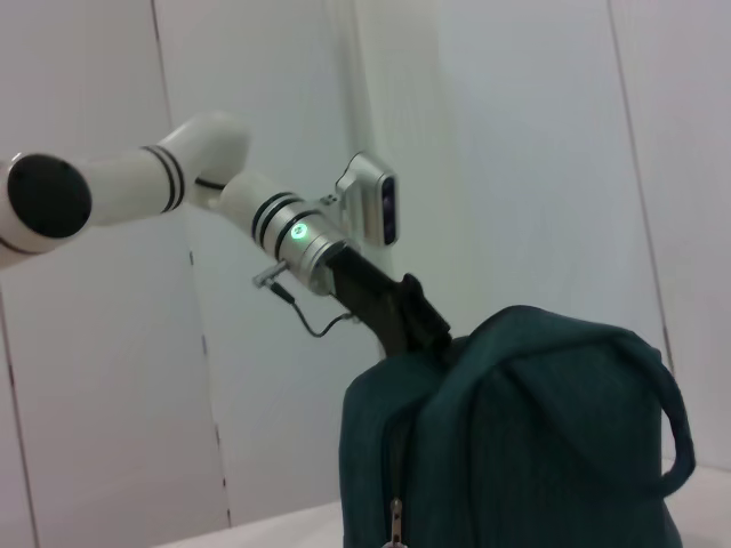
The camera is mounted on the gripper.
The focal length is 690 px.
Range to the surface at (665, 34) in metres? Number only.
=> 0.69
What's the straight distance from the surface at (665, 34) over to the surface at (131, 250) in metres? Number only.
=> 1.10
Checking: how far is the surface at (136, 274) from the surface at (289, 133) in metres? Number only.
=> 0.43
Depth reading at the surface at (27, 292) in metres? Number only.
=> 1.39
Distance, the surface at (387, 40) to the surface at (27, 292) in metres? Number only.
=> 0.86
Is the surface at (131, 250) nearer than 0.66 m to the camera or not? Return a boolean.
=> false
In this picture, how far from the camera is the surface at (146, 42) in metres? Number only.
=> 1.43
Is distance camera to the surface at (289, 133) smaller than 3 m? Return a boolean.
=> true
